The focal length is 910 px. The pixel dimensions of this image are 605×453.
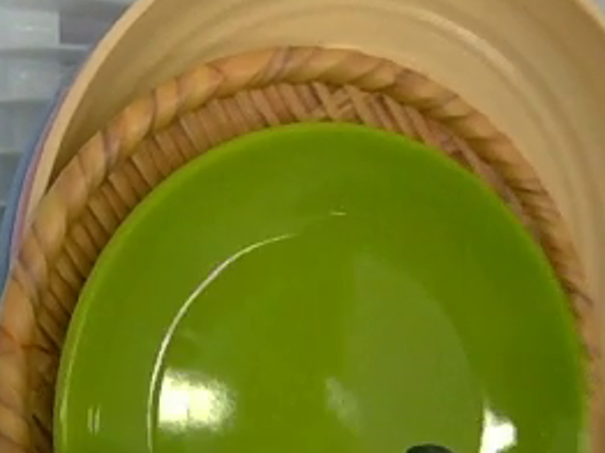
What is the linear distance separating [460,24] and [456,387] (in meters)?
0.100

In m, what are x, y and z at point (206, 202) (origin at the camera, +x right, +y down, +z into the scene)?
(-0.023, -0.005, 0.215)

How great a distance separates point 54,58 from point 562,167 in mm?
154

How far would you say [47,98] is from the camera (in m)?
0.264

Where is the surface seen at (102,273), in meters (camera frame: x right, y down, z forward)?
(-0.045, 0.010, 0.199)

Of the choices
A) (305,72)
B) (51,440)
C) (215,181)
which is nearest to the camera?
(51,440)

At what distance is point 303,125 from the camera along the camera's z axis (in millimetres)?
226

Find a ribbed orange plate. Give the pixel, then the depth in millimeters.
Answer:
(49, 285), 199 millimeters

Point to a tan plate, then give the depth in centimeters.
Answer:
[486,8], 26.8 centimeters

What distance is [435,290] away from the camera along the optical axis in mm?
247

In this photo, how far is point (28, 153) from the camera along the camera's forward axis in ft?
0.809

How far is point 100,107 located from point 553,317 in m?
0.132

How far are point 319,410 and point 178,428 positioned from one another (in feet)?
0.127

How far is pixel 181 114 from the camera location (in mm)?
220

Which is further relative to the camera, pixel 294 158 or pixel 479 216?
pixel 479 216

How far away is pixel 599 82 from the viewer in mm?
281

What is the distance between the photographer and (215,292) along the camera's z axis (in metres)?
0.219

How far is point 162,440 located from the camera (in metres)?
0.207

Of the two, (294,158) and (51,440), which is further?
(294,158)
